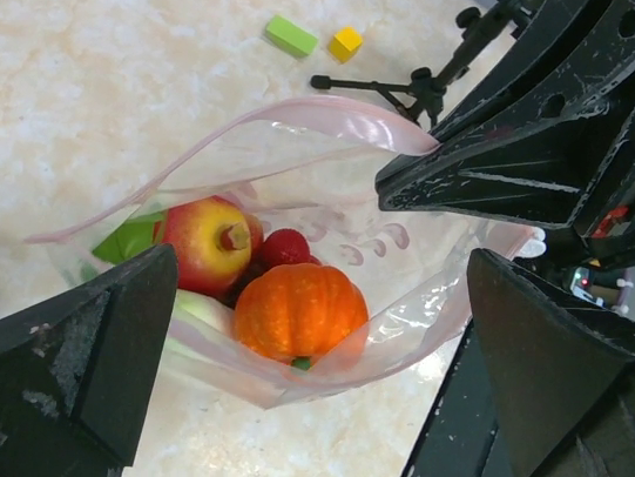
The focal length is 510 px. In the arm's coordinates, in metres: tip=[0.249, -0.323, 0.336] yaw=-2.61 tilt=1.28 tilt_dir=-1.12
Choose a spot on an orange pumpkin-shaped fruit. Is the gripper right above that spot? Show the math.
Orange pumpkin-shaped fruit: pixel (301, 310)
Spot straight below the gripper: (249, 332)
Error right in the image ~ 0.025 m
Error up in the image ~ 0.009 m
Image right, in the arm's axes = (cos(yaw), sin(yaw)) = (cos(-2.61), sin(-2.61)) = (-0.862, -0.507)
Image up, in the arm's axes = (-sin(yaw), cos(yaw)) = (0.507, -0.862)
Move = error right * image right + error up * image up = 0.025 * (-0.862, -0.507) + 0.009 * (0.507, -0.862) = (-0.017, -0.020) m
New position = tip + move = (0.249, -0.323) + (-0.017, -0.020) = (0.232, -0.343) m
Distance to move = sqrt((-0.017)**2 + (-0.020)**2) = 0.026 m
Lined up (within 0.02 m)? 0.026 >= 0.02, so no
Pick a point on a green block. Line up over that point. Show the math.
Green block: pixel (294, 40)
Spot straight below the gripper: (249, 332)
Error right in the image ~ 0.048 m
Error up in the image ~ 0.327 m
Image right, in the arm's axes = (cos(yaw), sin(yaw)) = (cos(-2.61), sin(-2.61)) = (-0.862, -0.507)
Image up, in the arm's axes = (-sin(yaw), cos(yaw)) = (0.507, -0.862)
Move = error right * image right + error up * image up = 0.048 * (-0.862, -0.507) + 0.327 * (0.507, -0.862) = (0.124, -0.306) m
New position = tip + move = (0.249, -0.323) + (0.124, -0.306) = (0.373, -0.629) m
Distance to move = sqrt(0.124**2 + (-0.306)**2) = 0.330 m
Lined up before the move (within 0.02 m)? 0.330 >= 0.02, so no
